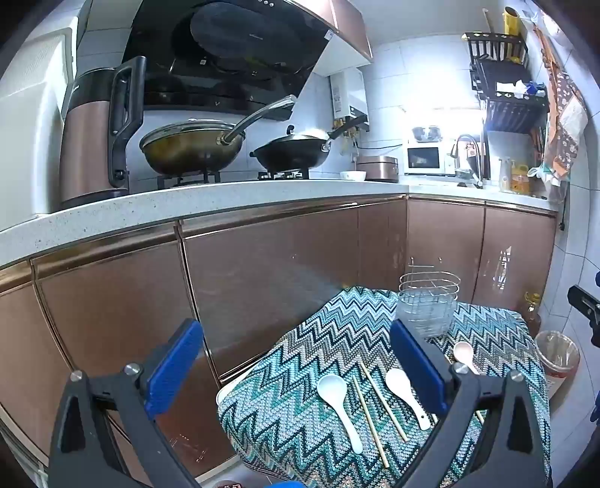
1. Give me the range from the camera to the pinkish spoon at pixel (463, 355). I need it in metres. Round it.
Depth: 0.34 metres.
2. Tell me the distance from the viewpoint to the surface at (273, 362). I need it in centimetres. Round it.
Around 41 centimetres.
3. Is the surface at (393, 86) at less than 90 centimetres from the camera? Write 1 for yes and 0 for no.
0
